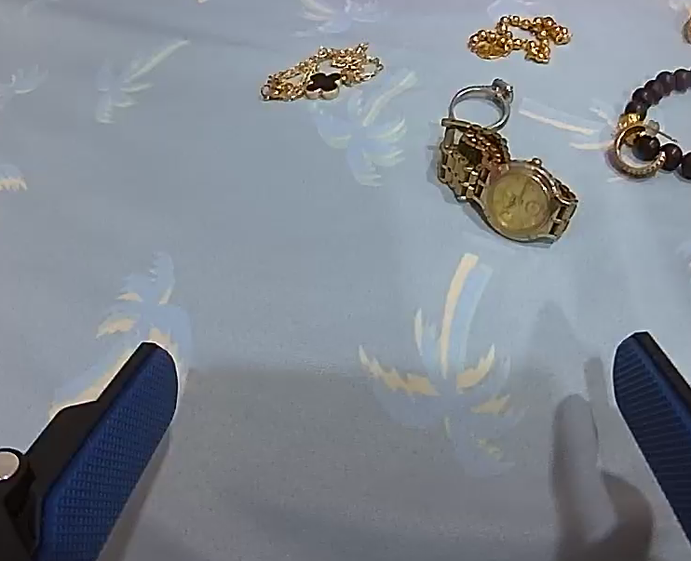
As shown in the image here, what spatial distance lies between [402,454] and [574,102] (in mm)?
132

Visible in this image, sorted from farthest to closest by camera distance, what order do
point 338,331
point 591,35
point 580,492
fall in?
point 591,35
point 338,331
point 580,492

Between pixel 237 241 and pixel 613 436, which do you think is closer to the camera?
pixel 613 436

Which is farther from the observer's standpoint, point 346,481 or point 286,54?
point 286,54

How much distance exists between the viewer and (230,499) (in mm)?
127

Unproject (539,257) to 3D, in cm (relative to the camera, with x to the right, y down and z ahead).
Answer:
(5.3, -0.5, 15.1)

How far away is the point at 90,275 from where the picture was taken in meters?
0.167

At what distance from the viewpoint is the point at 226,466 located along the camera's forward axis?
5.18 inches

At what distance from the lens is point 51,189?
0.190 meters

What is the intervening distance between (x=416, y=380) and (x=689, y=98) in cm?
14.6

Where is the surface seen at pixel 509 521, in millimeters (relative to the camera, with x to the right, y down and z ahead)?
(35, 55, 116)

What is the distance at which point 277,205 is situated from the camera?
0.173 meters

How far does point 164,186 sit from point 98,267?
3.6 cm

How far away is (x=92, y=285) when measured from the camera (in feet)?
0.541

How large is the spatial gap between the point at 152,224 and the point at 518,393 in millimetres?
120

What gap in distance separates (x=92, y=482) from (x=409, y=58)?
18.1 centimetres

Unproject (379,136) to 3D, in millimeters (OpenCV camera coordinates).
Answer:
(11, -47, 183)

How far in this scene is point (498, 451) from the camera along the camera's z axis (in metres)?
0.125

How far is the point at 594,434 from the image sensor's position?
0.123 metres

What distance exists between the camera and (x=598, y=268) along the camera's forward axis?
5.75 inches

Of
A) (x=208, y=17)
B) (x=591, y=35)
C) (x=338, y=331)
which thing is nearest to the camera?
(x=338, y=331)

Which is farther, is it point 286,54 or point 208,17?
point 208,17

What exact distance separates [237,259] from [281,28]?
119 mm
